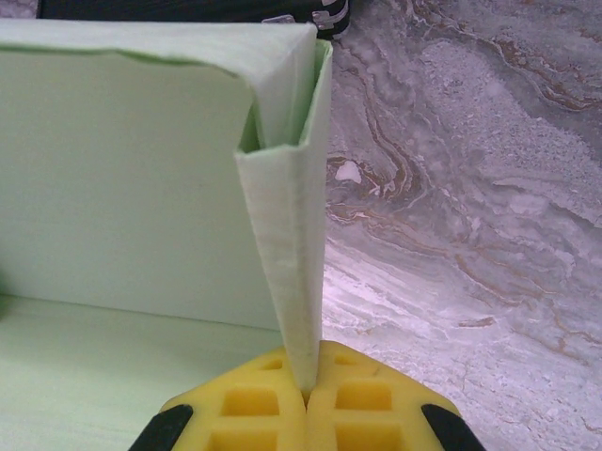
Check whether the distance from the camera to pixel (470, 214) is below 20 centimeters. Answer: No.
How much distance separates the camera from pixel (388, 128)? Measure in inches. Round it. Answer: 12 inches.
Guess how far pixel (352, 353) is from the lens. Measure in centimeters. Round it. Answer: 8 centimeters.
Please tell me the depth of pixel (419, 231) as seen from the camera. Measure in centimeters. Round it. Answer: 28 centimeters.
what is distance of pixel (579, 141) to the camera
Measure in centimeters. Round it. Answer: 26 centimeters.
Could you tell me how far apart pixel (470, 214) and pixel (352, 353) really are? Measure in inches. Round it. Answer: 9 inches.
